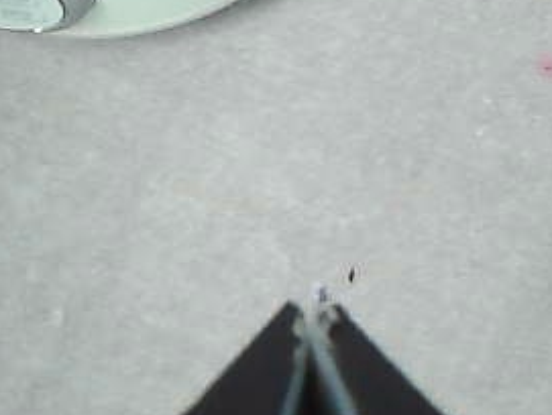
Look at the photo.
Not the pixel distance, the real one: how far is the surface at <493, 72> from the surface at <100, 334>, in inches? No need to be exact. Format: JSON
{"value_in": 8}

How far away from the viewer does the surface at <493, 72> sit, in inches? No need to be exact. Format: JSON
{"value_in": 16}

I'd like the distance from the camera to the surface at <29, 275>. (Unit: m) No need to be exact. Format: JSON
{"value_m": 0.40}

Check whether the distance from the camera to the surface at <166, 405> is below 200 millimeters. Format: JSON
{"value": false}

